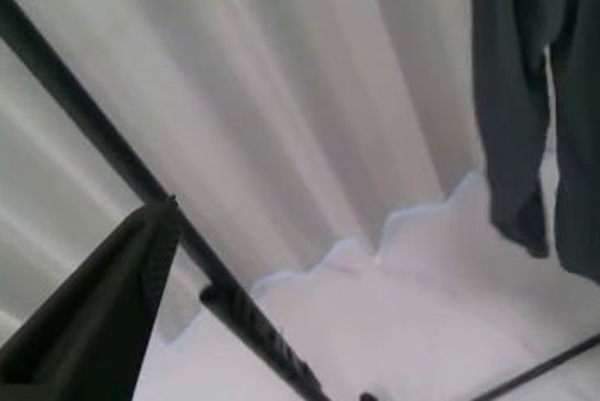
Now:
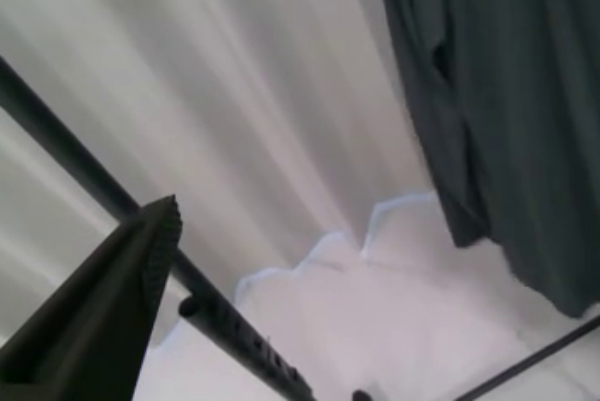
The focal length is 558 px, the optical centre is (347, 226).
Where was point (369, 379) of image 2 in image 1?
[377, 382]
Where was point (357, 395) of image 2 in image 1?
[364, 397]
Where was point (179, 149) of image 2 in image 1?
[202, 148]
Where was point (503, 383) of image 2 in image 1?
[510, 391]
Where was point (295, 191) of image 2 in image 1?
[312, 195]
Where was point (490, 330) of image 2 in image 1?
[499, 339]
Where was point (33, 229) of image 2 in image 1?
[58, 220]
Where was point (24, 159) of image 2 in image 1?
[54, 152]
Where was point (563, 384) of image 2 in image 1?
[569, 396]
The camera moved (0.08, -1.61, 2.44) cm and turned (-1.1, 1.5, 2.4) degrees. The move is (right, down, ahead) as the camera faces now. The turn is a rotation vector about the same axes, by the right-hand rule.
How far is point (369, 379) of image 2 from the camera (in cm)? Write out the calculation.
In image 1: (377, 382)
Lens distortion: small
With the camera's turn undone = (377, 382) rotated by (1.1, -1.5, -2.4) degrees = (368, 369)
Disparity in y = 369 - 379 = -10 px
Pixels from centre = 369 - 226 = 143 px
Depth = (focal length * move down - pixels from centre * move ahead) / disparity = (558 * (-1.61) - 143 * 2.44) / (-10) = (-898.38 - 348.92) / (-10) = -1247.3 / (-10) = 124.7 cm
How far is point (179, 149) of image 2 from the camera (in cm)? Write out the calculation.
In image 1: (202, 148)
Lens distortion: small
With the camera's turn undone = (202, 148) rotated by (1.1, -1.5, -2.4) degrees = (182, 143)
Disparity in y = 143 - 149 = -6 px, too small to triangulate
Estimated depth ≈ 112.9 cm
